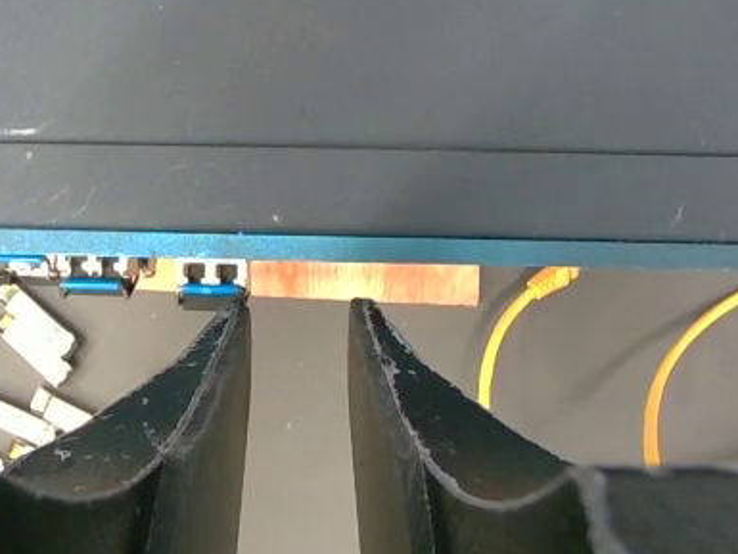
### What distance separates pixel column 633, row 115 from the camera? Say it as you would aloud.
Fourteen centimetres.

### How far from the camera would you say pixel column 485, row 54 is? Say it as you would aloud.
Thirteen centimetres.

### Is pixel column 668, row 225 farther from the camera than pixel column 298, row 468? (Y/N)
N.

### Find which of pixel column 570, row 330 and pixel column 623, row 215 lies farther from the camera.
Pixel column 570, row 330.

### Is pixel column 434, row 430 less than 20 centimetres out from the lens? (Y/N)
Y.

